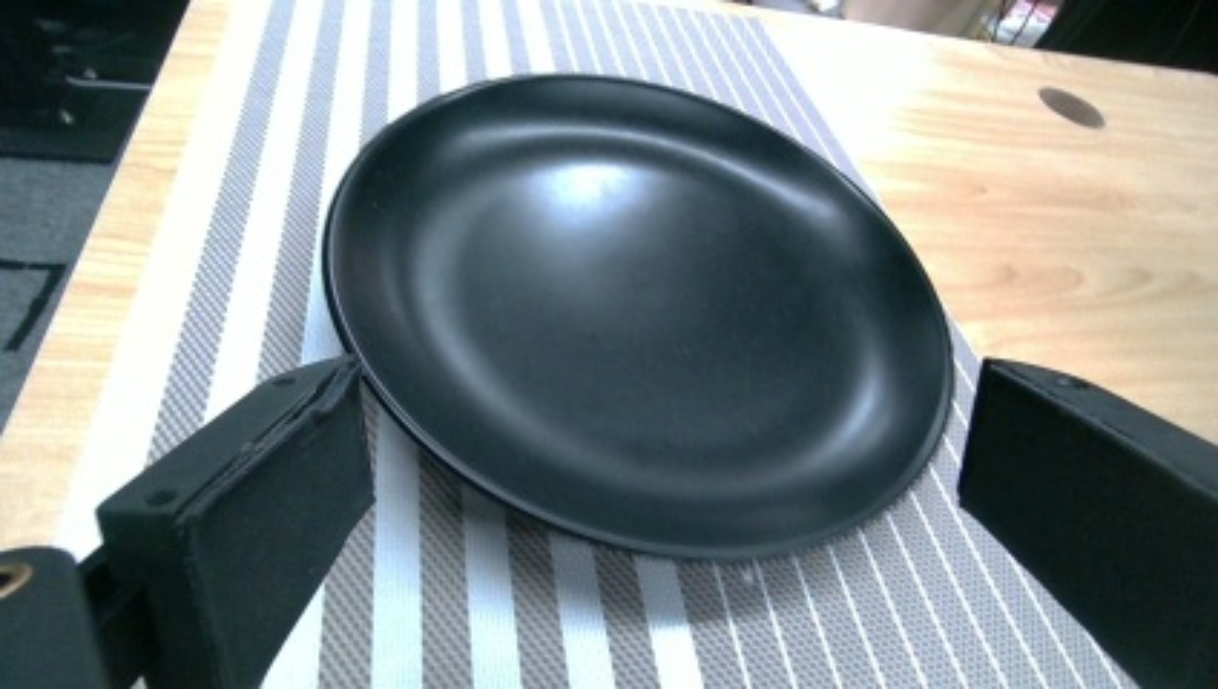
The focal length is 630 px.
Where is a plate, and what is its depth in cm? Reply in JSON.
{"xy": [636, 308], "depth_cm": 22.4}
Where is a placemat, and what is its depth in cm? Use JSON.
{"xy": [472, 598], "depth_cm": 15.8}
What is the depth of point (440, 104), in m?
0.231
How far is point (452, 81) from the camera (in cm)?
29.0
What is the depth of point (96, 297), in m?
0.185
